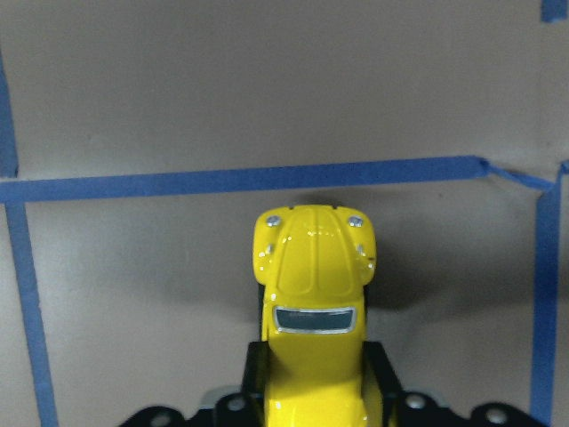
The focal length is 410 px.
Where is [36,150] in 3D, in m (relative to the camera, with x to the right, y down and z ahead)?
(-0.118, -0.029, 0.192)

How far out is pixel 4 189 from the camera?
0.196 m

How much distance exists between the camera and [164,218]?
192 mm

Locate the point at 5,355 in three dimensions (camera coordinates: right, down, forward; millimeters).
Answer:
(-144, 73, 209)

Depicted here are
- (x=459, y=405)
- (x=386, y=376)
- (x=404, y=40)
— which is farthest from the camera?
(x=459, y=405)

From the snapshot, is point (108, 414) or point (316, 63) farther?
point (108, 414)

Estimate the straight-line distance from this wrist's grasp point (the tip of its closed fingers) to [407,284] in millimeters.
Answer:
57

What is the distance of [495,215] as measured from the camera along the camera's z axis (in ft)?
0.592

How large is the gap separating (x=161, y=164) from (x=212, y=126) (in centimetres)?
3.0

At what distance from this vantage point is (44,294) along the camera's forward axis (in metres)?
0.202

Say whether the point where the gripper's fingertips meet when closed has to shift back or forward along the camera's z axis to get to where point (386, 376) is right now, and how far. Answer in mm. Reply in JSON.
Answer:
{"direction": "back", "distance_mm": 30}

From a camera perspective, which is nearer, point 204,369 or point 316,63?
point 316,63

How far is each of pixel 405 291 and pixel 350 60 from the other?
10.5 centimetres

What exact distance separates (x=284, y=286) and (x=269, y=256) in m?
0.015

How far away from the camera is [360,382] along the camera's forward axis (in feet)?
0.505

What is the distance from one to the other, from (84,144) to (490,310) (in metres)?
0.201

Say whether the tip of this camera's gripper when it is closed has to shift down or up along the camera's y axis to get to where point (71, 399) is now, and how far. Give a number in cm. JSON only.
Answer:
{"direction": "down", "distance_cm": 3.7}

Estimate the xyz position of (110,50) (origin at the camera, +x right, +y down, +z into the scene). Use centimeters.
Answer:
(-7.9, -7.3, 18.3)

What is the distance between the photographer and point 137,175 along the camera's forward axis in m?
0.190

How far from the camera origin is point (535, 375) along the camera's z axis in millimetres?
190

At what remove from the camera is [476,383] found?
19.2cm

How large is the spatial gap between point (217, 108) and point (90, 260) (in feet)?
0.312

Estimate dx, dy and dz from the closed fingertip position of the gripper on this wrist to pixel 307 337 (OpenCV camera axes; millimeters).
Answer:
(-5, -13, -11)

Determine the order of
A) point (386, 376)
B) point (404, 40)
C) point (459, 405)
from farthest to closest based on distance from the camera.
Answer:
point (459, 405), point (404, 40), point (386, 376)

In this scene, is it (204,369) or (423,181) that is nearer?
(423,181)

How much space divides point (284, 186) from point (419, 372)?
108 millimetres

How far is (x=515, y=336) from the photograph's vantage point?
18.8 centimetres
